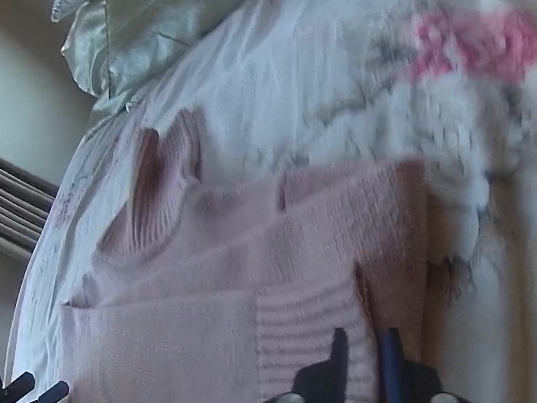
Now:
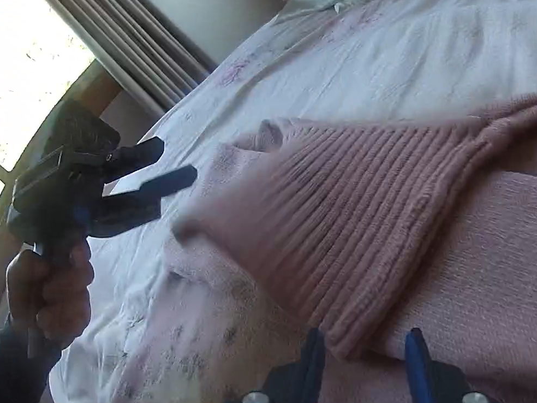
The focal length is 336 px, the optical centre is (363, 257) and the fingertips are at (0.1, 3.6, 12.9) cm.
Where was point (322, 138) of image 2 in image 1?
[120, 282]
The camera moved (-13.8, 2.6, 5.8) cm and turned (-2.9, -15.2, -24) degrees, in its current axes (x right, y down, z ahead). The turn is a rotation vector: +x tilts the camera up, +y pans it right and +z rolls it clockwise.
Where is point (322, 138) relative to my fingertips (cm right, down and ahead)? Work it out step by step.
Match in image 1: (120, 282)
Lens distortion: too large to triangulate
Depth ≈ 25.4 cm
Right of the camera ≈ -3.3 cm
Down from the camera ≈ -9.5 cm
Offset = (right, down, depth) - fingertips = (-3.3, -9.5, 25.4) - (0.1, 3.6, 12.9) = (-3.4, -13.1, 12.5) cm
Would the fingertips close on that exact spot? no
